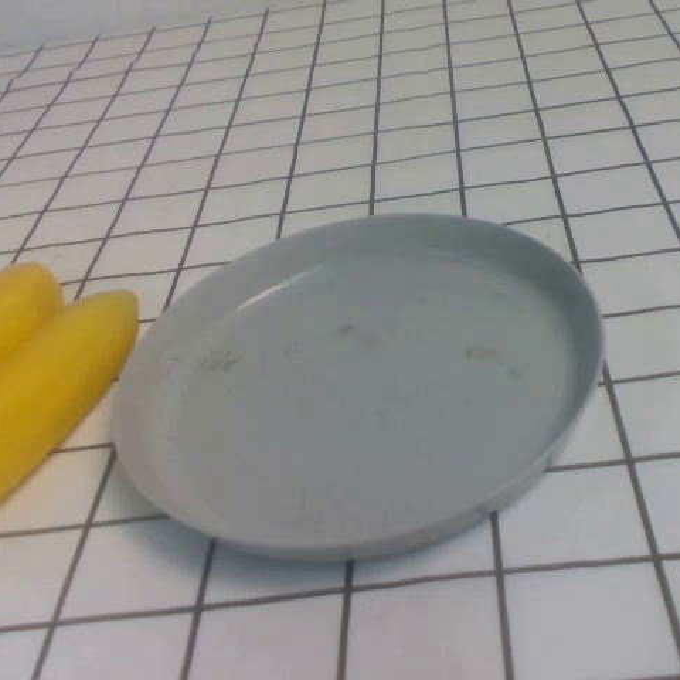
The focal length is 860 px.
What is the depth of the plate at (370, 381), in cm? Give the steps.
Real size ~ 19.0 cm
Edges: (118, 449), (600, 329)
Apparent size = sqrt((600 - 118)**2 + (449 - 329)**2) = 497 px
Distance from the camera = focal length * real size / apparent size = 860 * 19.0 / 497 = 32.9 cm
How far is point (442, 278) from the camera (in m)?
0.403
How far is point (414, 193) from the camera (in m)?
0.473
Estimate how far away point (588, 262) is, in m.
0.403
